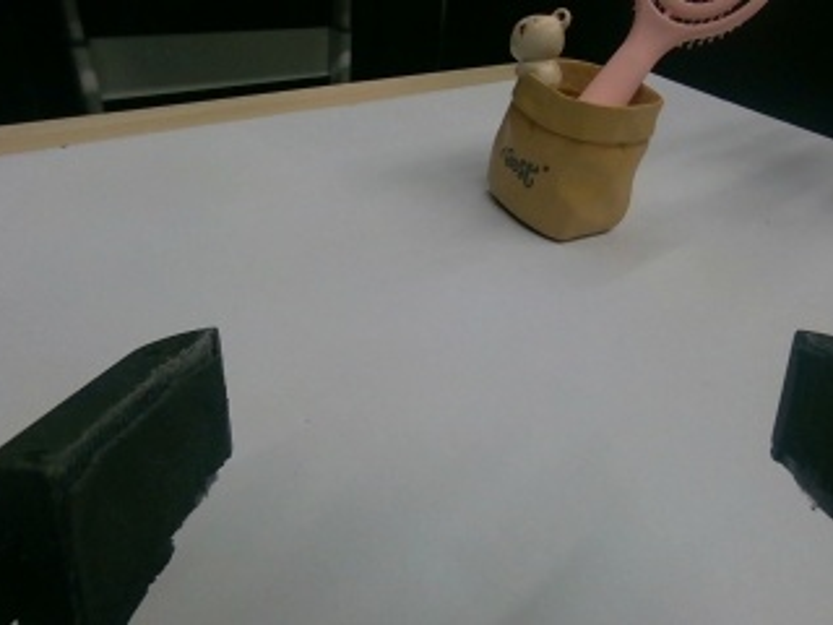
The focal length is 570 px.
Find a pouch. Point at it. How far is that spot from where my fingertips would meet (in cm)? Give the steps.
Where the fingertips would meet: at (498, 349), depth ≈ 11.4 cm
Pouch: at (571, 144), depth ≈ 28.1 cm
Ahead = object depth - fingertip depth = 28.1 - 11.4 = 16.7 cm
Right of the fingertips ≈ 5.1 cm
Down from the fingertips ≈ -9.1 cm
Distance = √(ahead² + right² + down²) = √(16.7² + 5.1² + (-9.1)²) = 19.7 cm
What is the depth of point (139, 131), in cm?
40.4
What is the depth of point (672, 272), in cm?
31.4
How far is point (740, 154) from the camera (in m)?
0.484
